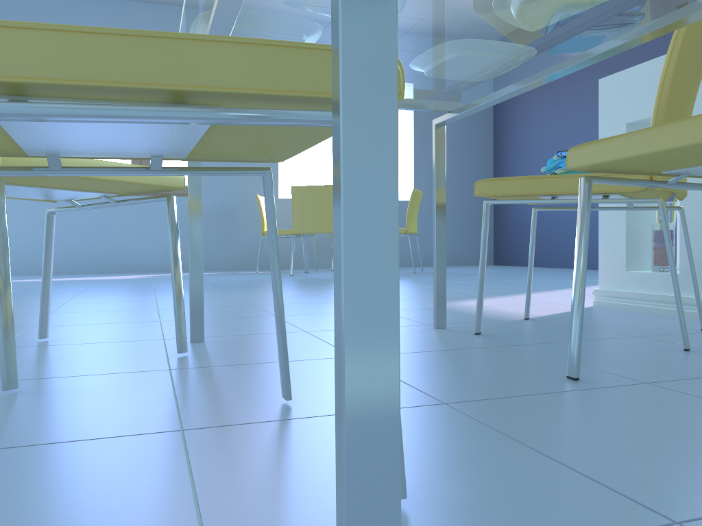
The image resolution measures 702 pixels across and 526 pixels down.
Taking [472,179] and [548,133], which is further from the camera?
[472,179]

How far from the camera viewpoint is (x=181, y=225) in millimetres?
5769

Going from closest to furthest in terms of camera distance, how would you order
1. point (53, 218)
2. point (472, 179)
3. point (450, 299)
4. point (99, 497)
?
point (99, 497), point (53, 218), point (450, 299), point (472, 179)

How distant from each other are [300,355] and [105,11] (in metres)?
5.39

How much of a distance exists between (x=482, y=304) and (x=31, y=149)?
1.09 m

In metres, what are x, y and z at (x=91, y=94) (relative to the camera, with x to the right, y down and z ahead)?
(-0.19, -0.12, 0.45)

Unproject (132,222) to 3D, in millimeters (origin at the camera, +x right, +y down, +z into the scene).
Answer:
(-2023, -378, 5632)

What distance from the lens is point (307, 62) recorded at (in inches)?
18.7

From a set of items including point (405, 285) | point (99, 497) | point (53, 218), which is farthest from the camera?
point (405, 285)

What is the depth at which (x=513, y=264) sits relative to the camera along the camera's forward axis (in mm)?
6490

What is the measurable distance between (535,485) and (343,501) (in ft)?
1.00

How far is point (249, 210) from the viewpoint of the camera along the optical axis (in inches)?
235

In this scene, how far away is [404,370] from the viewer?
1.07m

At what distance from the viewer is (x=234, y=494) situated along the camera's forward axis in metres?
0.54

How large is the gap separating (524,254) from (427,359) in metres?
5.39

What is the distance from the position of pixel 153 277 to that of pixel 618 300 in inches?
143

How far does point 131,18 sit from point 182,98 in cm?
585

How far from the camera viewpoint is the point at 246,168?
818 millimetres

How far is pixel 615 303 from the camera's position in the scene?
2.06 metres

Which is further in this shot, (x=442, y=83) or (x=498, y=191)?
(x=498, y=191)

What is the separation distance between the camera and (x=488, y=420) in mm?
761

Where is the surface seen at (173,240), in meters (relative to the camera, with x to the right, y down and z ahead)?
(-0.36, -0.05, 1.24)

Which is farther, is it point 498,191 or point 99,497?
point 498,191
